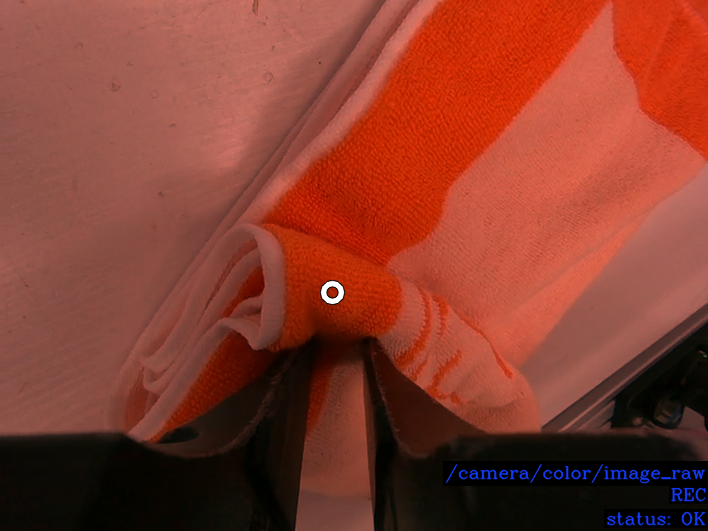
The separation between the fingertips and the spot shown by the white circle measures three centimetres.
